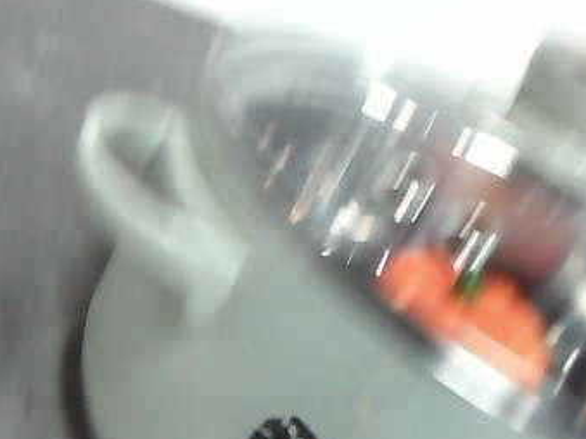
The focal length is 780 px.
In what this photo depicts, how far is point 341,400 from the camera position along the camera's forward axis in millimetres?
204

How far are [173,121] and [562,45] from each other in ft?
0.430

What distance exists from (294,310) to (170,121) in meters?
0.090

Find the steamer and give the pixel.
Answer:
[287,408]

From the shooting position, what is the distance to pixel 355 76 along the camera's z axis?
1.193 ft

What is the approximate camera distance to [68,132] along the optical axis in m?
0.486

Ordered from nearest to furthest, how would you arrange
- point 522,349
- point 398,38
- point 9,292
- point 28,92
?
point 522,349
point 9,292
point 28,92
point 398,38

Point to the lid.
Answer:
(477,165)

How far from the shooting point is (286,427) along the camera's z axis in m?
0.125

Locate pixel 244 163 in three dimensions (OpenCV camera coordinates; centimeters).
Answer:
(-1.4, -1.6, 22.2)

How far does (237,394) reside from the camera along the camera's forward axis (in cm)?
22.4

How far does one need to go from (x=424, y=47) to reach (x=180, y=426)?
2.423 ft

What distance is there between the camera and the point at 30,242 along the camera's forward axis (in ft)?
1.249

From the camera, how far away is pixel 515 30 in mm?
932

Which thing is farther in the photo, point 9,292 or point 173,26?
point 173,26

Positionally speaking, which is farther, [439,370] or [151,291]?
[151,291]

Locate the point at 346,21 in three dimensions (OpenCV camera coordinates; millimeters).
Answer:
(57, -210, 860)

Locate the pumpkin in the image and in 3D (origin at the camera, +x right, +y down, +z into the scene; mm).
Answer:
[464, 305], at (70, 35, 319)

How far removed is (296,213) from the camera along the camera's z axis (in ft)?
0.703
